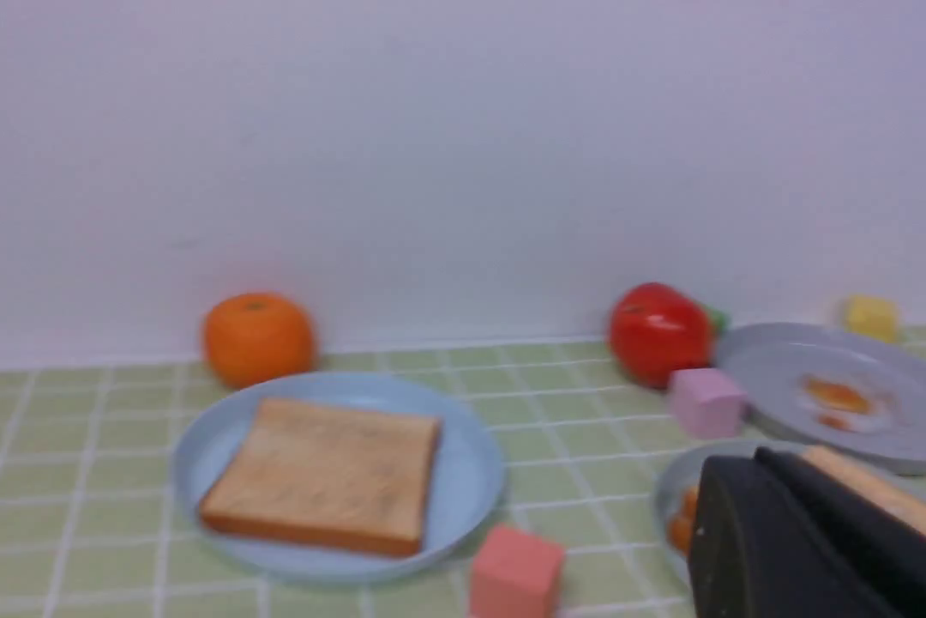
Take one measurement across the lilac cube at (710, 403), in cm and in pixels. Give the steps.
Real span ~ 5.1 cm
Edges: (667, 403), (744, 403)
Span in pixels = 744 - 667 = 77 px
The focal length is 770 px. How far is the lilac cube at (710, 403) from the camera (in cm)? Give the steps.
Depth = focal length * real span / span in pixels = 770 * 5.1 / 77 = 51.0 cm
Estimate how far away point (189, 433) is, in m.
0.440
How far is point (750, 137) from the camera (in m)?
0.600
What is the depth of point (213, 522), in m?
0.396
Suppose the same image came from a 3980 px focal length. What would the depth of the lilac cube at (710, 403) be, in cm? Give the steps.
Depth = focal length * real span / span in pixels = 3980 * 5.1 / 77 = 263.6 cm
